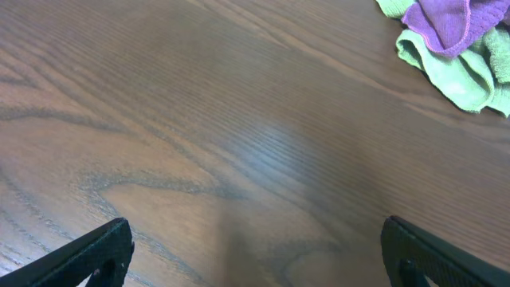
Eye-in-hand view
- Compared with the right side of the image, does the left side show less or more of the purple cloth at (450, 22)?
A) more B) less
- B)
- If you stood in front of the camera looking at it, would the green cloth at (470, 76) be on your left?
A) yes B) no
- A)
